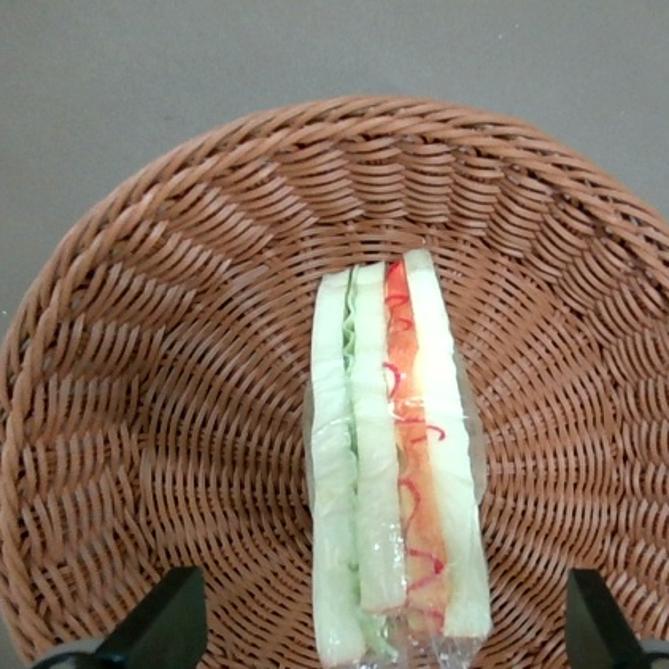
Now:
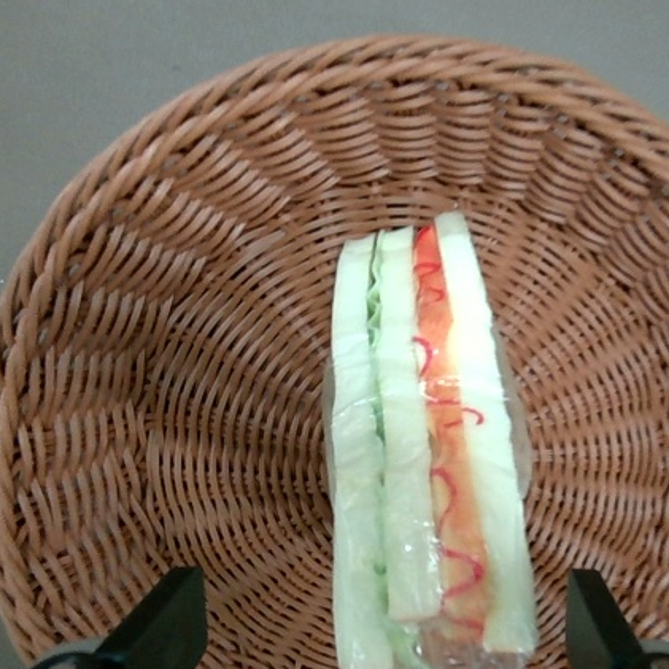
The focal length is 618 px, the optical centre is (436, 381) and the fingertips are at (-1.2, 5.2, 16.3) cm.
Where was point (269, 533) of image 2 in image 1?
[254, 543]
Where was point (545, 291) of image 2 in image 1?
[506, 318]
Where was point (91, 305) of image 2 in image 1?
[91, 335]
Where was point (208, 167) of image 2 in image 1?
[199, 211]
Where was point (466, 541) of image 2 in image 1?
[428, 541]
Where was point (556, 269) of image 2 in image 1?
[516, 298]
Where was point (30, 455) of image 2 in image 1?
[34, 473]
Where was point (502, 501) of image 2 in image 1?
[460, 506]
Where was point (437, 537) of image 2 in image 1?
[402, 538]
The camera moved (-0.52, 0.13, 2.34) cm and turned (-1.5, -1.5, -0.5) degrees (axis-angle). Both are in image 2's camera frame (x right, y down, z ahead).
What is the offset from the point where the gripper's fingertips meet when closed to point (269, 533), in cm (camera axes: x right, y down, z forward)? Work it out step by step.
In image 1: (254, 543)
Lens distortion: small
Without the rotation = (254, 543) rotated by (1.5, 1.5, 0.5) degrees = (271, 523)
Disparity in y = 523 − 533 = -10 px
Pixels from centre = 523 − 381 = 142 px
Depth = (focal length × move down − pixels from centre × move ahead) ÷ disparity = (618 × 0.13 − 142 × 2.34) ÷ (-10) = (80.34 − 332.28) ÷ (-10) = -251.94 ÷ (-10) = 25.2 cm
Right of the camera = (x − centre x) × depth ÷ focal length = (269 − 436) × 25.2 ÷ 618 = -6.8 cm
Down from the camera = (y − centre y) × depth ÷ focal length = (533 − 381) × 25.2 ÷ 618 = 6.2 cm
From the fingertips = (right, down, depth) − fingertips = (-6.8, 6.2, 25.2) − (-1.2, 5.2, 16.3) = (-5.6, 1.0, 8.9) cm
Between the fingers? no
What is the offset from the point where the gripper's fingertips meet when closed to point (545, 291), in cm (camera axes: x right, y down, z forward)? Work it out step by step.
In image 1: (506, 318)
Lens distortion: small
Without the rotation = (506, 318) rotated by (1.5, 1.5, 0.5) degrees = (523, 302)
Disparity in x = 523 − 545 = -22 px
Pixels from centre = 523 − 436 = 87 px
Depth = (focal length × move right − pixels from centre × move ahead) ÷ disparity = (618 × (-0.52) − 87 × 2.34) ÷ (-22) = (-321.36 − 203.58) ÷ (-22) = -524.94 ÷ (-22) = 23.9 cm
Right of the camera = (x − centre x) × depth ÷ focal length = (545 − 436) × 23.9 ÷ 618 = 4.2 cm
Down from the camera = (y − centre y) × depth ÷ focal length = (291 − 381) × 23.9 ÷ 618 = -3.5 cm
From the fingertips = (right, down, depth) − fingertips = (4.2, -3.5, 23.9) − (-1.2, 5.2, 16.3) = (5.4, -8.7, 7.6) cm
Between the fingers? no
